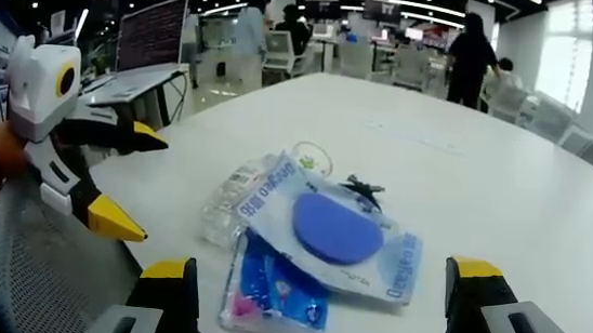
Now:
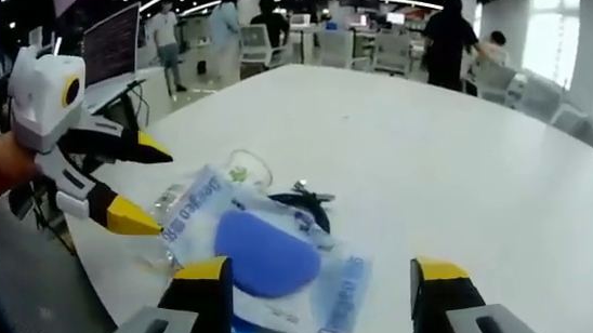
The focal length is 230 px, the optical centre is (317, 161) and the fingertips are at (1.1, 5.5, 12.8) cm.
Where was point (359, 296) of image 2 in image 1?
[416, 264]
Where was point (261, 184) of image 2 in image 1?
[324, 173]
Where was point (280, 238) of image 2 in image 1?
[350, 216]
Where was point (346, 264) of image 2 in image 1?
[403, 239]
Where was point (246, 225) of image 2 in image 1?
[320, 204]
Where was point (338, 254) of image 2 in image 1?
[396, 232]
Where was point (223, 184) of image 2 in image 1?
[297, 169]
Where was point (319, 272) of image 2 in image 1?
[383, 245]
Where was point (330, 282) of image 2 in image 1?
[392, 253]
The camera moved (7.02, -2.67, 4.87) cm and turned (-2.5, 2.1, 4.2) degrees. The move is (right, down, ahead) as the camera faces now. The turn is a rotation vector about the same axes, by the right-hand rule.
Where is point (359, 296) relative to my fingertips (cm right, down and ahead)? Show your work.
Same point in image 1: (416, 264)
Lens distortion: too large to triangulate
Depth by eye ≈ 17.5 cm
Right of the camera ≈ 3.7 cm
Down from the camera ≈ 12.0 cm
Offset = (right, down, depth) − fingertips = (3.7, 12.0, 17.5) − (1.1, 5.5, 12.8) = (2.6, 6.5, 4.7) cm
Would the fingertips close on that exact spot? no
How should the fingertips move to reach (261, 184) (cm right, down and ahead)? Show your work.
Same point in image 1: (324, 173)
Lens distortion: small
Corrected for the turn = (324, 173) rotated by (2.5, -2.1, -4.2) degrees = (316, 163)
Shift in x = 316 − 261 = 55 px
Pixels from centre = 316 − 317 = -1 px
Depth = (focal length × move right − pixels from centre × move ahead) / shift = (230 × 7.02 − (-1) × 4.87) / 55 = (1614.6 − (-4.87)) / 55 = 1619.47 / 55 = 29.4 cm
Right of the camera ≈ -7.3 cm
Down from the camera ≈ 3.0 cm
Offset = (right, down, depth) − fingertips = (-7.3, 3.0, 29.4) − (1.1, 5.5, 12.8) = (-8.4, -2.5, 16.6) cm
Would the fingertips close on that exact spot? no
